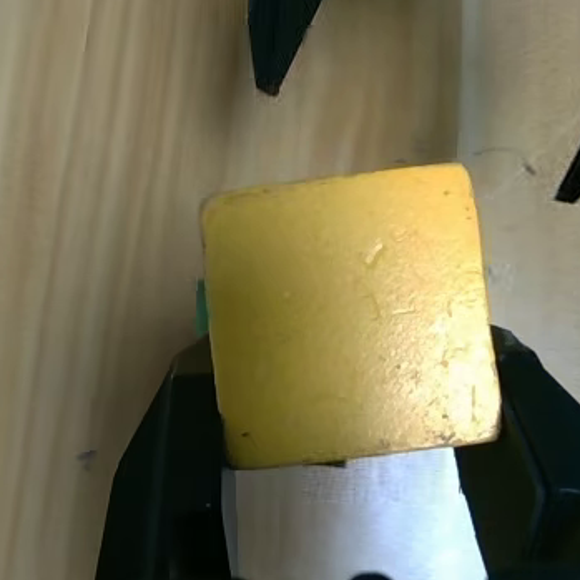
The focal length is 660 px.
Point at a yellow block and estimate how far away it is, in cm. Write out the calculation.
Location: (346, 285)
Edges: (330, 179), (365, 455)
Size in pixels = sqrt((365 - 330)**2 + (455 - 179)**2) = 278 px
Physical size ~ 4.1 cm
Depth = focal length * physical size / size in pixels = 660 * 4.1 / 278 = 9.7 cm
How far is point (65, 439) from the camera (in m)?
0.216
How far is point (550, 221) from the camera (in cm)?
22.4
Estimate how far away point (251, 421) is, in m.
0.096
